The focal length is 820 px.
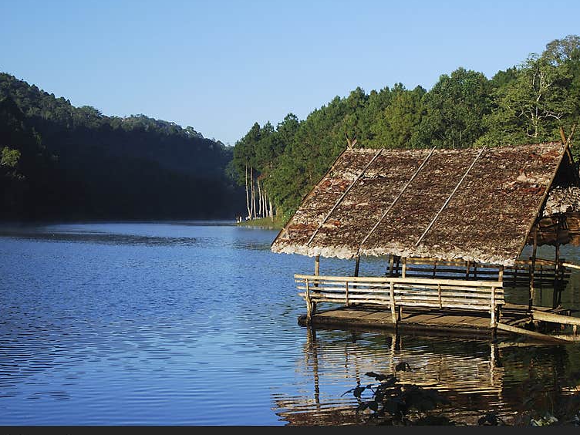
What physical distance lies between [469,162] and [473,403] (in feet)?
41.7

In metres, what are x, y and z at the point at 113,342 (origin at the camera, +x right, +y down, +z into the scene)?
(-5.17, 3.66, 24.14)

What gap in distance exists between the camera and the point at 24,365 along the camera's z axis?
66.8 ft

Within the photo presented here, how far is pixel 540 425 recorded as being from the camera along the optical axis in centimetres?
1068

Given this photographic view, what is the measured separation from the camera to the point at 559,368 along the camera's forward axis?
2004 cm

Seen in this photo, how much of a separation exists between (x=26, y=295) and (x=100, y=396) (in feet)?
65.1

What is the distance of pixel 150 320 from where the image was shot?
28847 mm

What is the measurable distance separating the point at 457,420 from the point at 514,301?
19870 millimetres

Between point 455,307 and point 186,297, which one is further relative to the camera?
point 186,297

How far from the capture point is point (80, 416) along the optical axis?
1541 cm

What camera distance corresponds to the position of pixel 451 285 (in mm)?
24068

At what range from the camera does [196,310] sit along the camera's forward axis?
105ft

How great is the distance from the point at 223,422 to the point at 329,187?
14657 millimetres

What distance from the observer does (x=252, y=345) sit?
23.7 m

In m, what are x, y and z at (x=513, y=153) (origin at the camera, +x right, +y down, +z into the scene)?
(7.32, -2.08, 27.05)

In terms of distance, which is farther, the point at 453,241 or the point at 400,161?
the point at 400,161

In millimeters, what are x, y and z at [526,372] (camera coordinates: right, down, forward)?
(5664, 3706, 19725)

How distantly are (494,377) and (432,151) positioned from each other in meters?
11.4

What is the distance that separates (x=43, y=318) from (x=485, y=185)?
51.3 feet

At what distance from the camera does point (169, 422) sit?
1497cm

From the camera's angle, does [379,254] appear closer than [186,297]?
Yes
